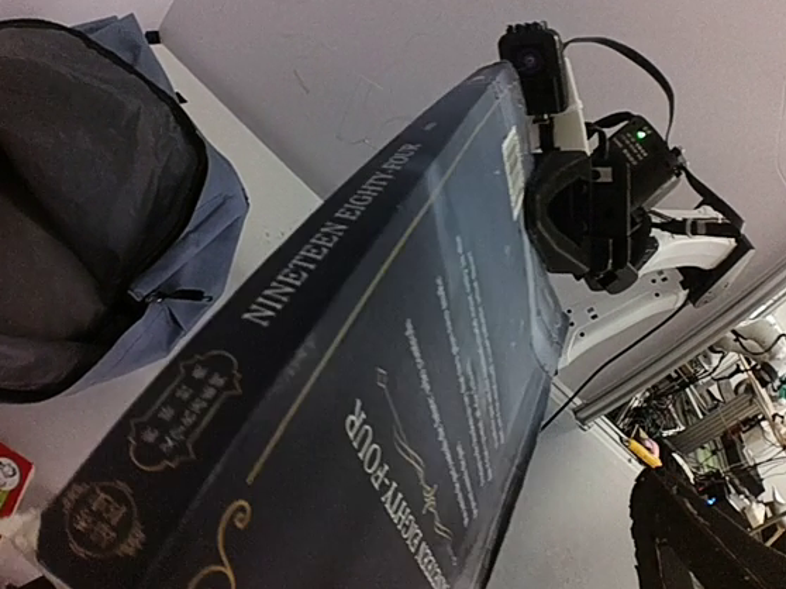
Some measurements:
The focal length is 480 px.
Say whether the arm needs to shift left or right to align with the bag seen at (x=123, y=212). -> Left, I think.
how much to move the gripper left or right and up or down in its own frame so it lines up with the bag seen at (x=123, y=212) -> The gripper should go 26.8 centimetres to the left and 3.0 centimetres down.
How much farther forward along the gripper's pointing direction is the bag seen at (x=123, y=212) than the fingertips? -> Roughly 26.3 centimetres ahead of the tips.
